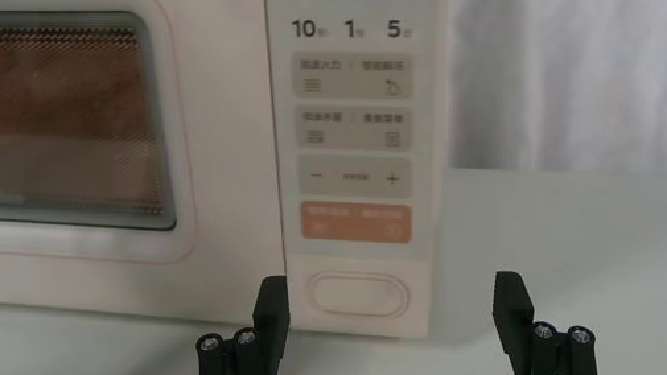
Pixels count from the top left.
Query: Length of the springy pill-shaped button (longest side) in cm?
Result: 5.7 cm
